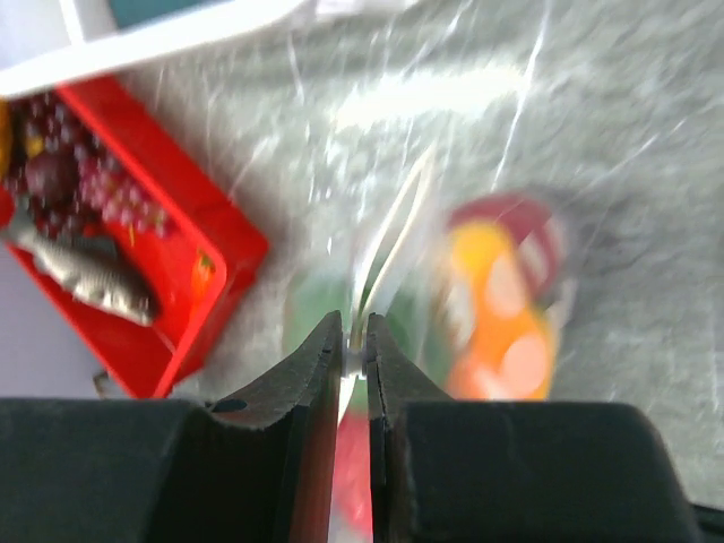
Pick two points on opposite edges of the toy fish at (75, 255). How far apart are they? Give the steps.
Real size ≈ 21.7 cm
Opposite edges: (17, 209), (154, 318)
Size in pixels = √((154 - 17)² + (318 - 209)²) = 175 px
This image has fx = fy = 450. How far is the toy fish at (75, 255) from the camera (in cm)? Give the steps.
Distance from the camera = focal length · real size / size in pixels = 450 · 21.7 / 175 = 55.8 cm
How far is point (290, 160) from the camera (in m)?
0.404
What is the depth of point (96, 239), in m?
0.564
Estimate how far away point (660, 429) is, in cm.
31.8
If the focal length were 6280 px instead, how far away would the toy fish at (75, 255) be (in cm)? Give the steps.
Distance from the camera = focal length · real size / size in pixels = 6280 · 21.7 / 175 = 778.7 cm
